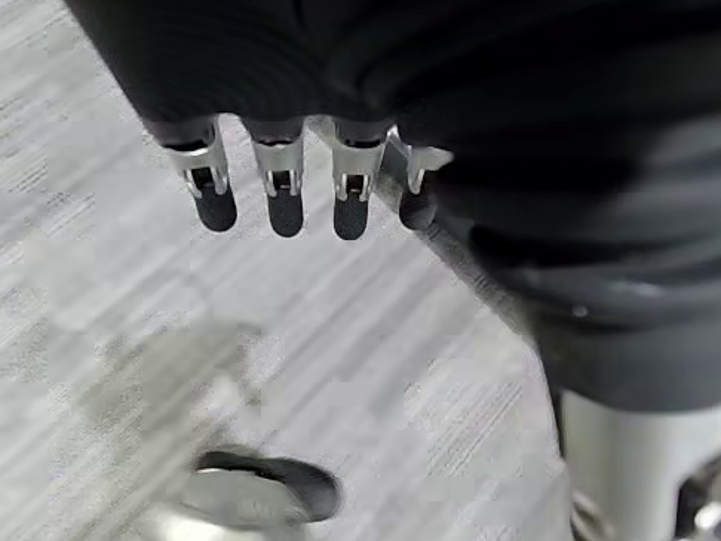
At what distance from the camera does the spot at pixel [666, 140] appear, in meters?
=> 0.044
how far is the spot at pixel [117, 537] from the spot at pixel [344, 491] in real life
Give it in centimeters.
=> 26.4
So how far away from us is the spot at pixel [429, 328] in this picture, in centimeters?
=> 63.8
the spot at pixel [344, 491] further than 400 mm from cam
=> yes
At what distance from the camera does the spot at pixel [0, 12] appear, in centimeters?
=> 59.8
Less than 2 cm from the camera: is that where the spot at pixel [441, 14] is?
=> no
